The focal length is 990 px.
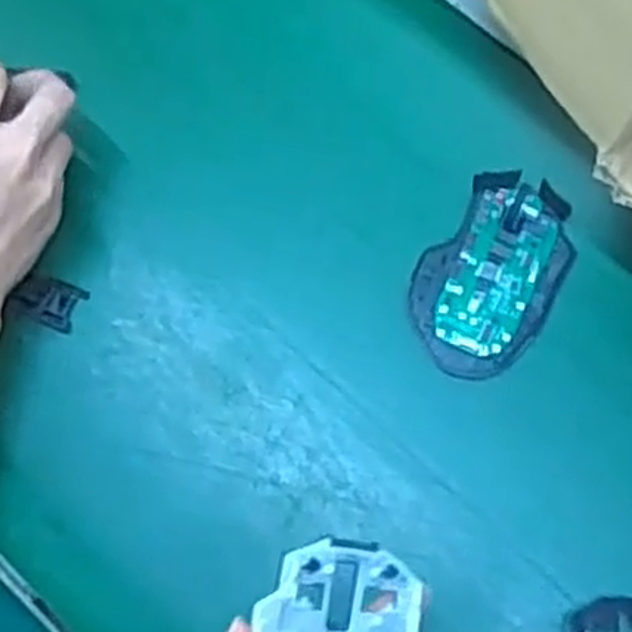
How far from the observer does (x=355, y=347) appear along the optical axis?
54.4cm

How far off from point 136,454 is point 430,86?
269 mm

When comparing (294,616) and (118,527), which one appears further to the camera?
(118,527)

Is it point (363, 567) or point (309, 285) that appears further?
point (309, 285)

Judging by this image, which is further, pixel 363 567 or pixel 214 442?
pixel 214 442

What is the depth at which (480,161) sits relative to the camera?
560 mm

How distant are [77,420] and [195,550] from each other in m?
0.094

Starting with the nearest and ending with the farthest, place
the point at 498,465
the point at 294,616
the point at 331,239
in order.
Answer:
the point at 294,616
the point at 498,465
the point at 331,239

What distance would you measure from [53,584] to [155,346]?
0.428ft

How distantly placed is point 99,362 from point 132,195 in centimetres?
10.1

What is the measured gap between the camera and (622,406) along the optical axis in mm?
521

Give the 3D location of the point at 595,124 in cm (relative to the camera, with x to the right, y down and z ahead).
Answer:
(12.5, -8.5, 42.7)

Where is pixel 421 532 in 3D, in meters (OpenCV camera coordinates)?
(0.055, 0.111, 0.513)

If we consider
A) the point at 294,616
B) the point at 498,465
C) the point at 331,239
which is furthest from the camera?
the point at 331,239

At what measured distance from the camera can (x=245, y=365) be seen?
549mm

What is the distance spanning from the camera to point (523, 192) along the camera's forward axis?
541 millimetres

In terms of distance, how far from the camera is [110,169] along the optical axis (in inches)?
23.20

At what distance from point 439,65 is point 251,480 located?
0.266 metres

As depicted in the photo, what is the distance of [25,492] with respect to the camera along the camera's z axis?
0.533 metres

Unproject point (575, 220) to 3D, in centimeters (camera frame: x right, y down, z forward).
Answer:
(14.6, -5.4, 54.5)

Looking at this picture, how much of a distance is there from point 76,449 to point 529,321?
0.824 ft

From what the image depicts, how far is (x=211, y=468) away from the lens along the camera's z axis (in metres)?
0.535

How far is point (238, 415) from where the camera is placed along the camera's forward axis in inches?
21.31
